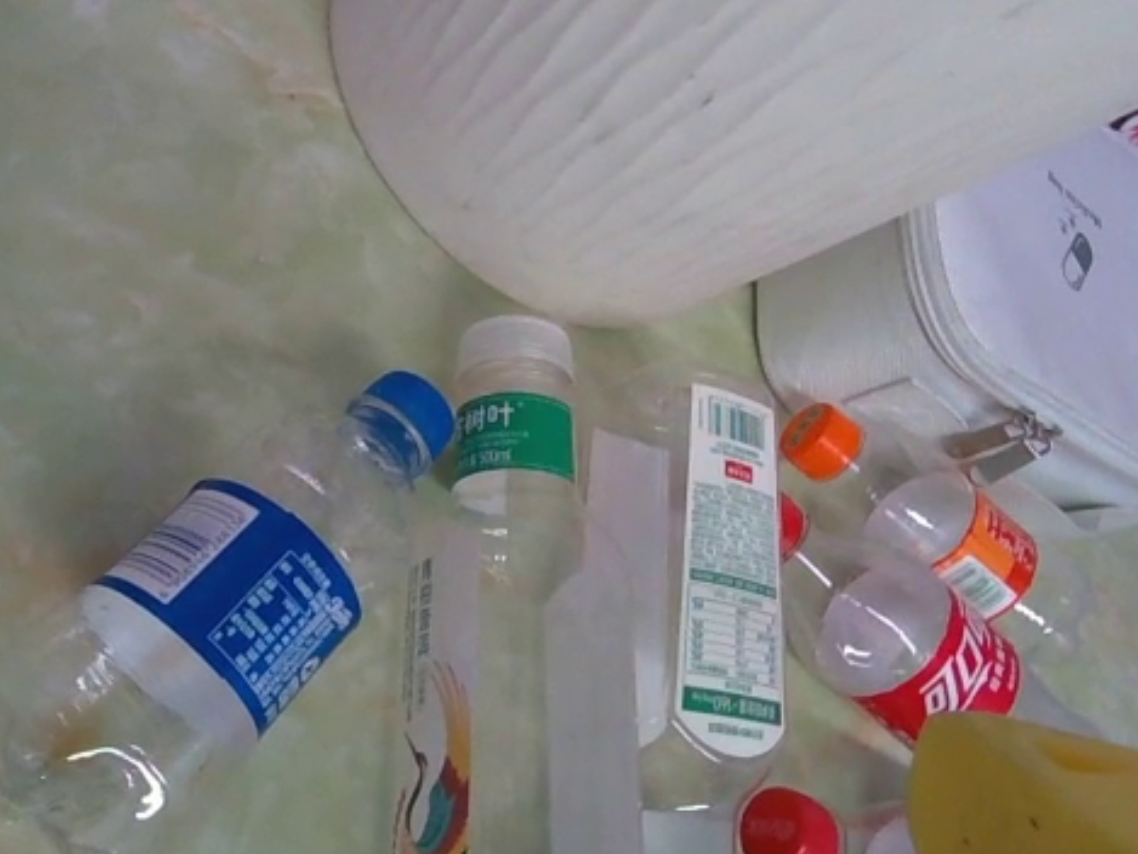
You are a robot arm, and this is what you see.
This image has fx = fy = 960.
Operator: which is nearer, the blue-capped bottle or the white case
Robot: the blue-capped bottle
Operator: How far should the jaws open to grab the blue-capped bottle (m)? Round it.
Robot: 0.05 meters
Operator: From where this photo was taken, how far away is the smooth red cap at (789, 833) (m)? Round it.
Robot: 0.31 meters
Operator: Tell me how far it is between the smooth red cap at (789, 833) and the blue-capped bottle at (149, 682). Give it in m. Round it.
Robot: 0.22 meters
